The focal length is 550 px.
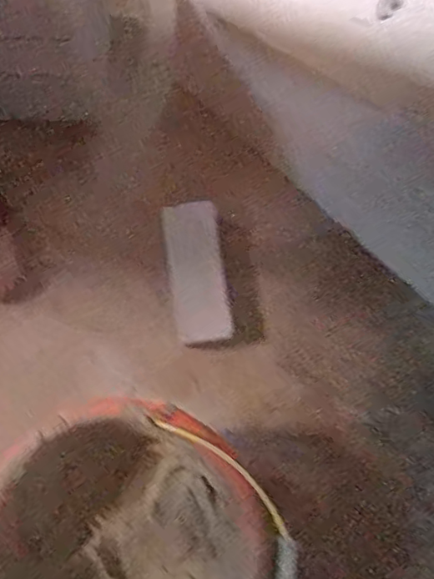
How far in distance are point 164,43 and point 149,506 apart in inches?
24.34

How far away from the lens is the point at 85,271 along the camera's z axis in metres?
0.833

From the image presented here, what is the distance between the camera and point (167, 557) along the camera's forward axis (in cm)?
66.2

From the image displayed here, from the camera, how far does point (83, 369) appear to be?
80.7 cm

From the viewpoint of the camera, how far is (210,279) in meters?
0.805

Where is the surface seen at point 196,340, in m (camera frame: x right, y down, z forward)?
(-0.030, 0.075, 0.807)

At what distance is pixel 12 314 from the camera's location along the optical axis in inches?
32.22

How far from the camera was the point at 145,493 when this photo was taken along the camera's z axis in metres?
0.680

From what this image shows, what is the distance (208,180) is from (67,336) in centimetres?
32.0

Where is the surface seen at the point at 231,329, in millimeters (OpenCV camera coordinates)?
(21, 57, 795)

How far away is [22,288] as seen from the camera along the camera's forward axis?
82.6cm

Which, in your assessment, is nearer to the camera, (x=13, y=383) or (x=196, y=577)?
(x=196, y=577)

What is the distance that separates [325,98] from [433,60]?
0.423ft

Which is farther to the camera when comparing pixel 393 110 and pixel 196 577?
pixel 196 577

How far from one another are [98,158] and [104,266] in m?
0.185

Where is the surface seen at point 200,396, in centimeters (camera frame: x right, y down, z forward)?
(-2.4, 15.4, 79.7)

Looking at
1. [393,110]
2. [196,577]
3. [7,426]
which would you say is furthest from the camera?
[7,426]

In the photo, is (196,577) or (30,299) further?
(30,299)

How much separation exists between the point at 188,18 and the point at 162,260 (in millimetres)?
334

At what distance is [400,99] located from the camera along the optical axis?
48.3 cm

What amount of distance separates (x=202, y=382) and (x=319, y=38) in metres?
0.479

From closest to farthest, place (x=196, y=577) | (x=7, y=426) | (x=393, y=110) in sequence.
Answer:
(x=393, y=110)
(x=196, y=577)
(x=7, y=426)

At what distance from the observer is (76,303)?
827mm
